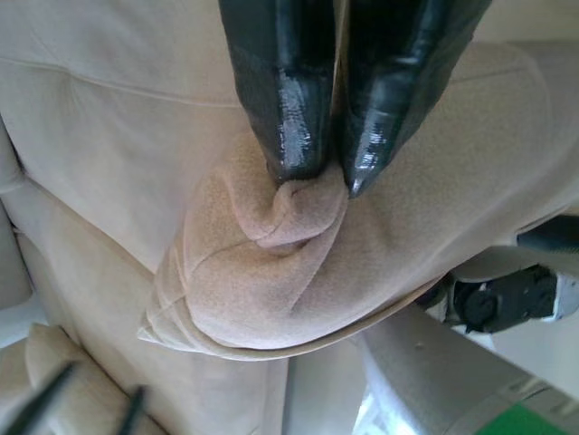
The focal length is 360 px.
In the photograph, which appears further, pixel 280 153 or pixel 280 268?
pixel 280 268

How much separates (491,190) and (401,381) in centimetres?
18.9

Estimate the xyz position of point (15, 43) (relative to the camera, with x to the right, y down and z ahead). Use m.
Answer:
(-0.411, -0.268, 0.542)

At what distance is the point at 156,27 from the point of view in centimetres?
32.9

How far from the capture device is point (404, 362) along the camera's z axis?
28.1cm

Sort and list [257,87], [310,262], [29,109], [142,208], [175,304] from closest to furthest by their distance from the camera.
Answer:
[257,87] < [310,262] < [175,304] < [142,208] < [29,109]

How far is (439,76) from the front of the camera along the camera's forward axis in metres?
0.061

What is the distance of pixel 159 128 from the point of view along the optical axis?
38.4cm

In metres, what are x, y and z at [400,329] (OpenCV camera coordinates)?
(0.095, 0.092, 0.317)

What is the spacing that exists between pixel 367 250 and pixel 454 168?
42mm

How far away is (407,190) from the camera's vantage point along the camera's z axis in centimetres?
11.7

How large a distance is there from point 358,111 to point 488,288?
0.413 m

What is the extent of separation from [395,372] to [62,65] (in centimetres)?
52.6

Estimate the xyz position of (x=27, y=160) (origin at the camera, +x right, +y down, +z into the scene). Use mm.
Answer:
(-563, -135, 772)

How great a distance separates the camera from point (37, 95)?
0.560 meters

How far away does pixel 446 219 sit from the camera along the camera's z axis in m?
0.121

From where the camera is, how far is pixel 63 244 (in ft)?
2.684

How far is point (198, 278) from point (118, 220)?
18.71 inches

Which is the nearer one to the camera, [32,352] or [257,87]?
[257,87]

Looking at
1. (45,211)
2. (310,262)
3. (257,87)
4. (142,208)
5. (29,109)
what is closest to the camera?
(257,87)

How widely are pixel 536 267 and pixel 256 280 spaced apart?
0.431 meters

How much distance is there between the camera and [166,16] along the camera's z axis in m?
0.318

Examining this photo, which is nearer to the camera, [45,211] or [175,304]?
[175,304]
